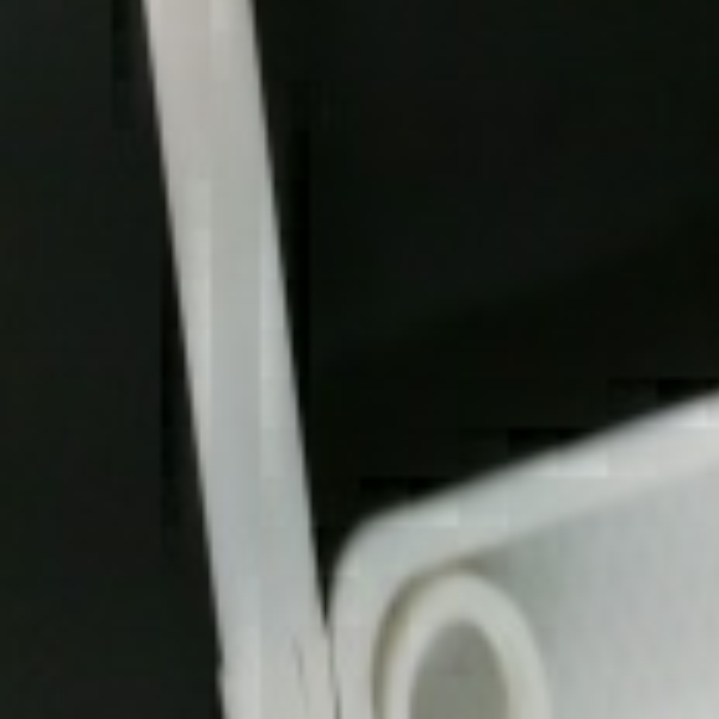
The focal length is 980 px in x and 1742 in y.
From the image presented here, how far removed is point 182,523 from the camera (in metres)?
0.217

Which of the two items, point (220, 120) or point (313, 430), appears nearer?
point (220, 120)

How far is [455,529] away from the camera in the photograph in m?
0.193

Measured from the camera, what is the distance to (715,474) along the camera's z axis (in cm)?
22.2

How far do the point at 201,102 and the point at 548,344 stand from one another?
84 mm

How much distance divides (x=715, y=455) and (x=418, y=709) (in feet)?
0.221

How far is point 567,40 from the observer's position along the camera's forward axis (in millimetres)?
227

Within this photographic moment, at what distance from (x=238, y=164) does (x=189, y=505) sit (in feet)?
0.157

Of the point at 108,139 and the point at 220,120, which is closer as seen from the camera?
the point at 220,120

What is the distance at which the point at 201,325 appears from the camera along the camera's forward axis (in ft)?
0.630

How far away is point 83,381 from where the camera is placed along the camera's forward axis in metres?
0.217

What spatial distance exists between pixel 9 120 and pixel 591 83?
0.131m

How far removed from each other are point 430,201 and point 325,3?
0.035 meters

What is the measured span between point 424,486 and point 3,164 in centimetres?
10.1

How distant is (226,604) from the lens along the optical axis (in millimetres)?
189

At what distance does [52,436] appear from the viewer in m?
0.216

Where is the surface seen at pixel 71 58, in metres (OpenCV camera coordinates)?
(-0.063, -0.037, 0.219)

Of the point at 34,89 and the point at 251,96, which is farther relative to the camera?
the point at 34,89

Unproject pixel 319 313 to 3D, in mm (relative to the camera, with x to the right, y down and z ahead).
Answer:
(-9, -6, 221)

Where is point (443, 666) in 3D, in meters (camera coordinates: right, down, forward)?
(0.018, 0.037, 0.207)

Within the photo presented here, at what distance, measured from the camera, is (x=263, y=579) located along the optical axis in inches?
7.48
